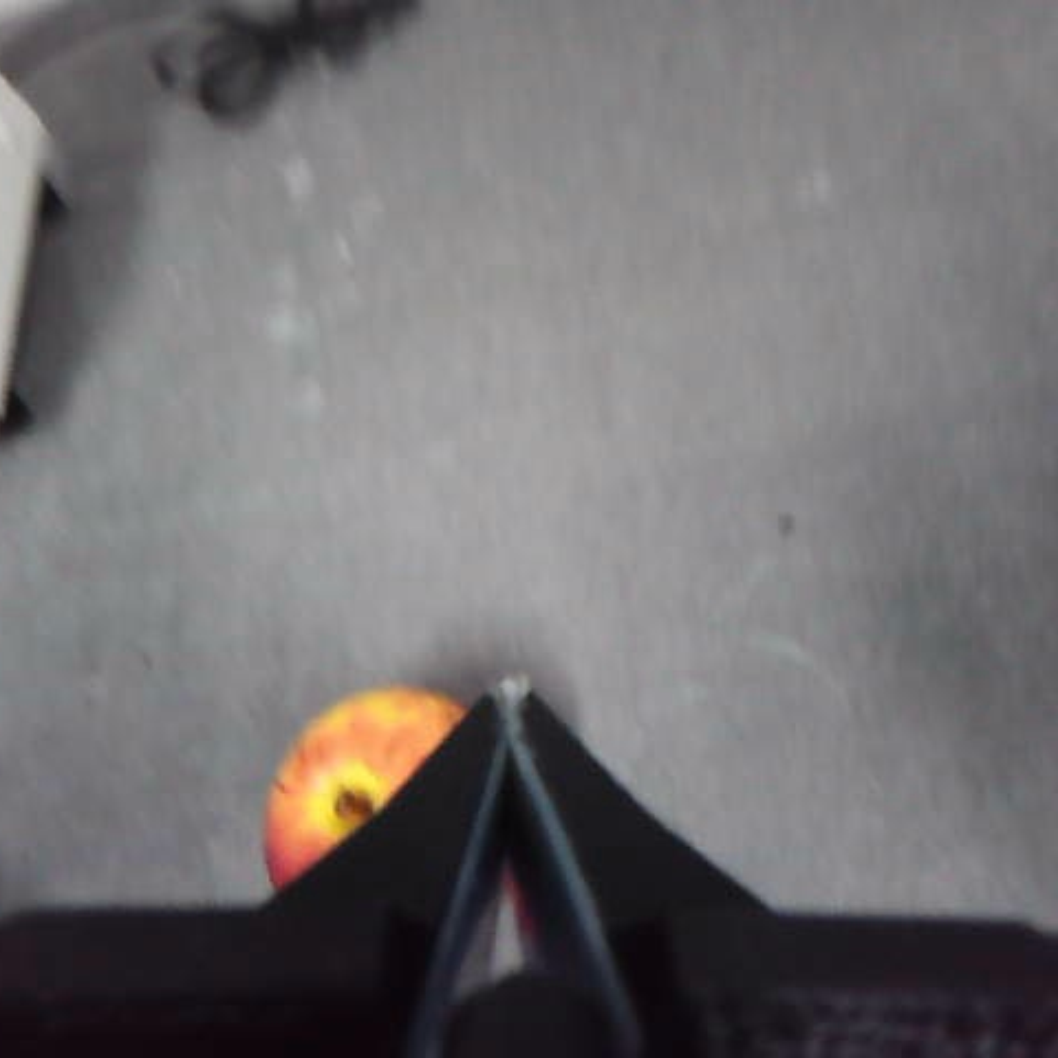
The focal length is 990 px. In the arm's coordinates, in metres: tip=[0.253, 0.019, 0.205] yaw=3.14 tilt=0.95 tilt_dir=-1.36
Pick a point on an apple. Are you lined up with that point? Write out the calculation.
Apple: pixel (362, 783)
Spot straight below the gripper: (690, 943)
Offset right in the picture ≈ -0.079 m
Offset up in the picture ≈ 0.034 m
Picture right, in the arm's axes = (cos(yaw), sin(yaw)) = (cos(3.14), sin(3.14)) = (-1.000, 0.002)
Picture up, in the arm's axes = (-sin(yaw), cos(yaw)) = (-0.002, -1.000)
Move = offset right × picture right + offset up × picture up = -0.079 × (-1.000, 0.002) + 0.034 × (-0.002, -1.000) = (0.079, -0.034) m
Target = tip + move = (0.253, 0.019) + (0.079, -0.034) = (0.332, -0.015) m
Distance to move = √(0.079² + (-0.034)²) = 0.086 m
Lined up (within 0.02 m)? 0.086 ≥ 0.02, so no
